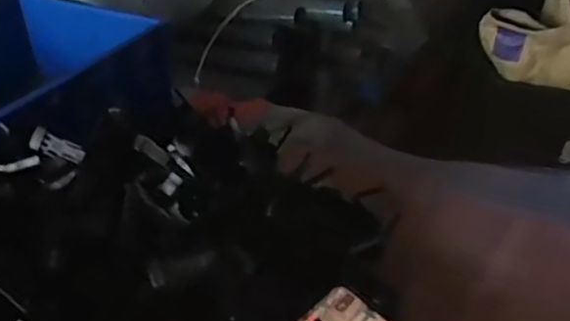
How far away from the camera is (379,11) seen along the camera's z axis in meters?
1.271

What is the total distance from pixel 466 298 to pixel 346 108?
709mm

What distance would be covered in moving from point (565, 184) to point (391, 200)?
176mm

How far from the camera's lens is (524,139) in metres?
1.225

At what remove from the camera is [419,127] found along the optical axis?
1239 mm

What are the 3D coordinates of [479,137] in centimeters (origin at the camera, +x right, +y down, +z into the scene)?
(37.5, -4.6, 123.4)

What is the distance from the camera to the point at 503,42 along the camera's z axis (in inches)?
44.66

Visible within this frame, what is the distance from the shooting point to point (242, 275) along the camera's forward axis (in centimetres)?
44.2

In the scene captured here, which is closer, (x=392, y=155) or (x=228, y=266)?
(x=228, y=266)

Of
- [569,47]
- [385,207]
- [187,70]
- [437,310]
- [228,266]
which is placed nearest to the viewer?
[228,266]

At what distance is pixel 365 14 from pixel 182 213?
0.906 metres

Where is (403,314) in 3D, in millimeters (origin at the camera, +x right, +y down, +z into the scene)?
(92, 119, 507)

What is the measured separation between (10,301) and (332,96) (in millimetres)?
869

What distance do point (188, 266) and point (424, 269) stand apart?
0.206 metres

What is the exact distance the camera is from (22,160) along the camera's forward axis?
50.1 centimetres

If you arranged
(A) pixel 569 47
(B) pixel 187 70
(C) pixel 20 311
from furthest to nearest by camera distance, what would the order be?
1. (A) pixel 569 47
2. (B) pixel 187 70
3. (C) pixel 20 311

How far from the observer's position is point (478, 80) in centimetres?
122.6

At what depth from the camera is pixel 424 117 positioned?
1234 millimetres

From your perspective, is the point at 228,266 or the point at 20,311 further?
the point at 228,266

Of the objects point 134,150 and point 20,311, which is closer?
point 20,311

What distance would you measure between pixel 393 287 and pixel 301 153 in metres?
0.221

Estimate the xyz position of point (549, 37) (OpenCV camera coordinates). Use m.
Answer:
(0.452, -0.210, 1.081)

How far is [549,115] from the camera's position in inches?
47.24
